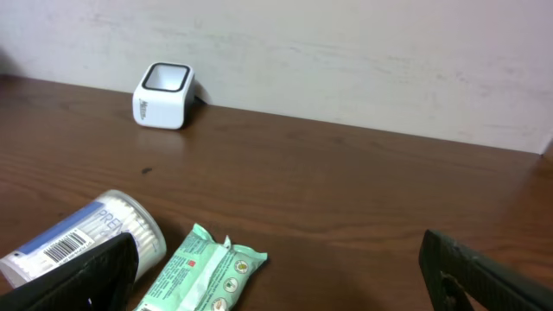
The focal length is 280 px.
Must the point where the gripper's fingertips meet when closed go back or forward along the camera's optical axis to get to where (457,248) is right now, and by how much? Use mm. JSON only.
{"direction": "back", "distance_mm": 17}

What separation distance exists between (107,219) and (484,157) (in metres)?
0.649

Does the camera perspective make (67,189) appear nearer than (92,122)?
Yes

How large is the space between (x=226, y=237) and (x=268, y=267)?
0.051 m

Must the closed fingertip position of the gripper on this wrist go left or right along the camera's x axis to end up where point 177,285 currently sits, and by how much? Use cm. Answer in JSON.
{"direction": "left", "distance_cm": 7.6}

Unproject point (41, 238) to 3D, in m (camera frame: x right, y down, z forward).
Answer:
(-0.158, 0.057, 0.188)

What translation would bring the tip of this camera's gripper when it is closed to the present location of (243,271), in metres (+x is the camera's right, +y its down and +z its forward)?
(-0.026, 0.065, 0.144)

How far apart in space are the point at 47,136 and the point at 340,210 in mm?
457

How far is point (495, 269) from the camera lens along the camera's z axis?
2.61 inches

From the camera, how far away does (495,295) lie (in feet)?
0.210

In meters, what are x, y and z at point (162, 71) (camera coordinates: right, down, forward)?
(-0.209, -0.155, 0.520)

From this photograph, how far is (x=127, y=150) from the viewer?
1.399 feet

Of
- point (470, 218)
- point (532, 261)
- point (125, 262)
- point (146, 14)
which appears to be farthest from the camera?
point (146, 14)

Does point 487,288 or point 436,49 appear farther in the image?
point 436,49

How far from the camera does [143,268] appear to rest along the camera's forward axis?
22.1 cm

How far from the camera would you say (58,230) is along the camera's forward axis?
0.634 ft

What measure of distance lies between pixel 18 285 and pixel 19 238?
0.143m

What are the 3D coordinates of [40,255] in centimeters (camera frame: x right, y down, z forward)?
(-14.8, 6.4, 17.6)

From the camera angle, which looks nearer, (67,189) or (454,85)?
(67,189)

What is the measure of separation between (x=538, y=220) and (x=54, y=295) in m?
0.551

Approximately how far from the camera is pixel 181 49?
0.565 metres

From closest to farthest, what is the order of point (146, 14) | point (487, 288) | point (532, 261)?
point (487, 288) → point (532, 261) → point (146, 14)

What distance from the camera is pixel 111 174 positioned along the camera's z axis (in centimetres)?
37.3

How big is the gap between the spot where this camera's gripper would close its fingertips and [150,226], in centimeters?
16.6

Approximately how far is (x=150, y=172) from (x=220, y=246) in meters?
0.188

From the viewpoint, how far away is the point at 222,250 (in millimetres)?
254

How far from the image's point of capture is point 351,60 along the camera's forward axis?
1.783 feet
